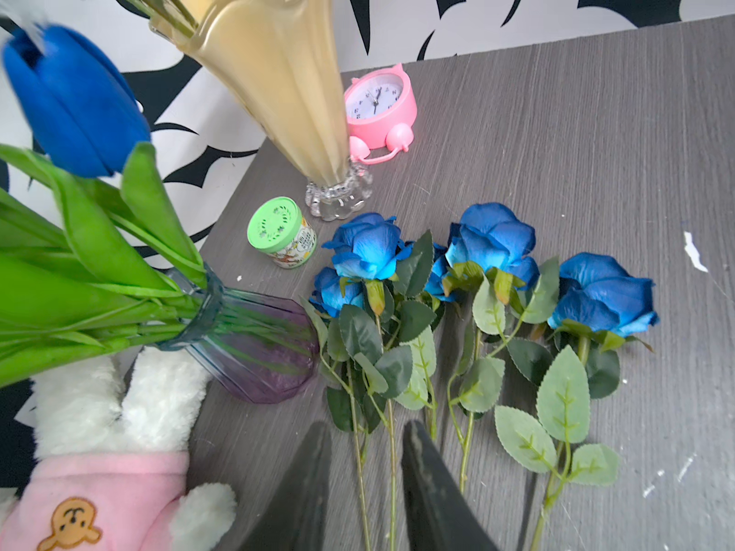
- What distance is the vase located at <283, 95> from the camera at, in inches?
= 10
- the tulips located at <74, 100> vs the spot at <111, 216>, which is further away
= spot at <111, 216>
- Need the closer of the spot at <328, 387> and the spot at <45, 336> to the camera.
= spot at <45, 336>
- From where this photo was taken, how far away is the bench located at <628, 119>, in inches?
= 13
- Tell me how far it is between the plush located at <102, 410> and the bench located at <628, 119>. [inches]
= 23
- What's the z-distance of the plush located at <102, 410> from the camera, in inches?
= 11
- Could you check if the spot at <9, 60> is closer to the camera than 6.1 inches?
= Yes.
